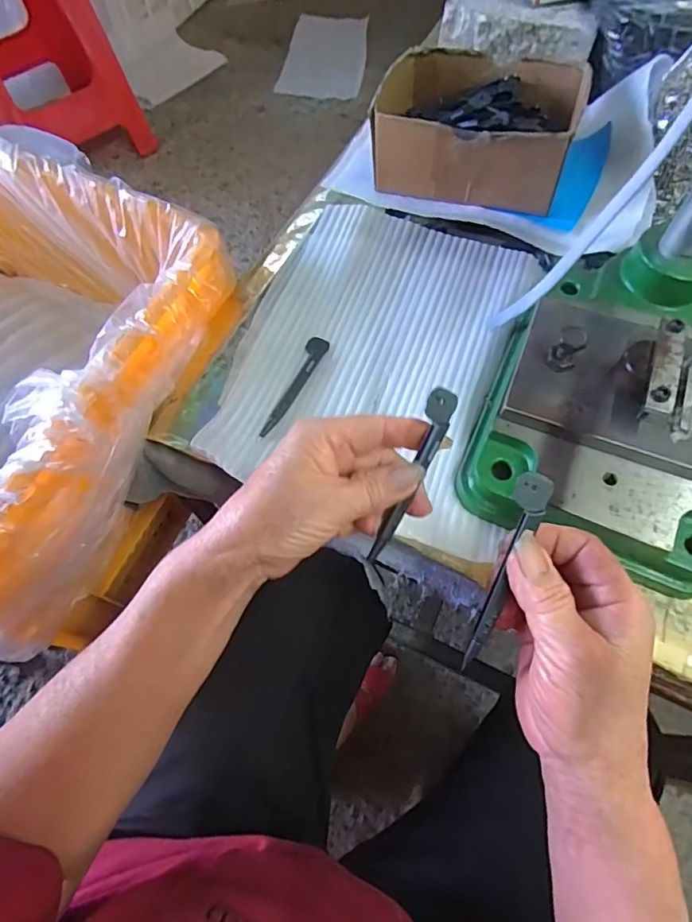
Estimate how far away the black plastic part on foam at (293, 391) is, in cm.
39.2
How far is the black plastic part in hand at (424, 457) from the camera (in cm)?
27.7
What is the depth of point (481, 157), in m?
0.431
